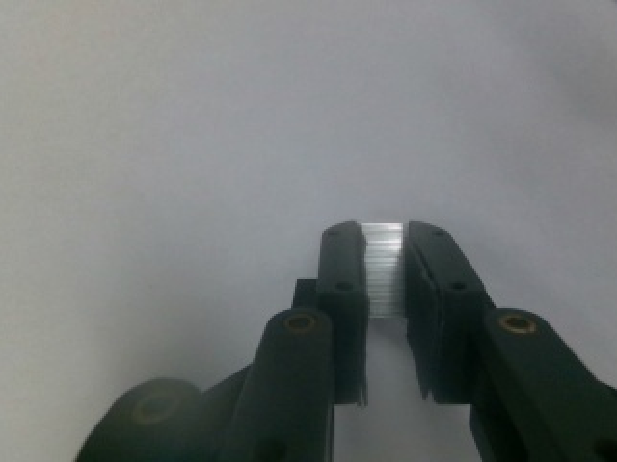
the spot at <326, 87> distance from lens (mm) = 138
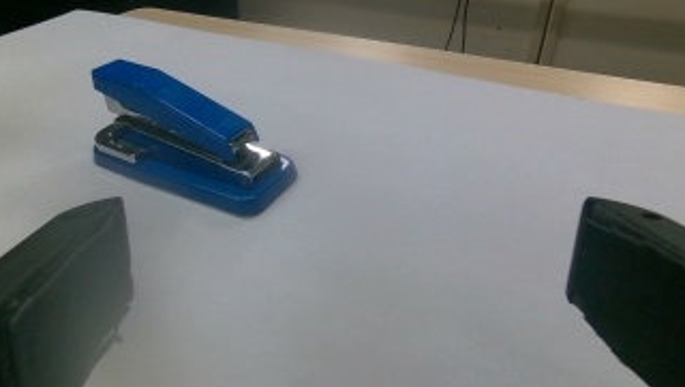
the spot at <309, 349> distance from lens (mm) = 181
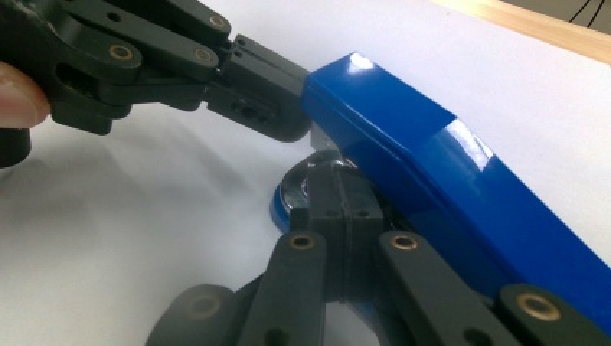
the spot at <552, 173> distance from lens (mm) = 143
